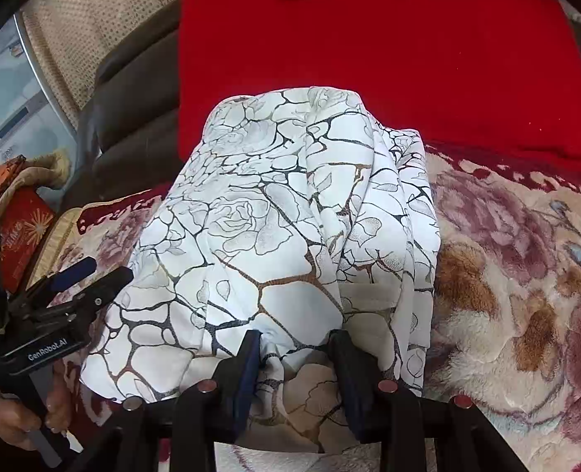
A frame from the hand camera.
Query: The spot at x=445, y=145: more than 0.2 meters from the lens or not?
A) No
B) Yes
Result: B)
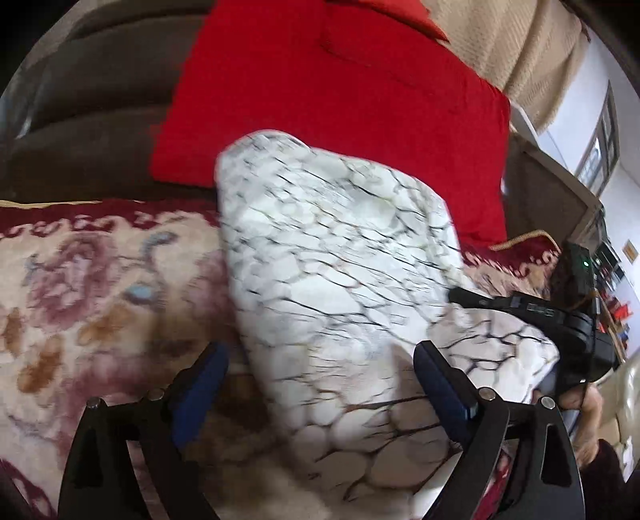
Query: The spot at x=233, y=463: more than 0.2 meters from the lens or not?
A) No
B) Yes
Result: A)
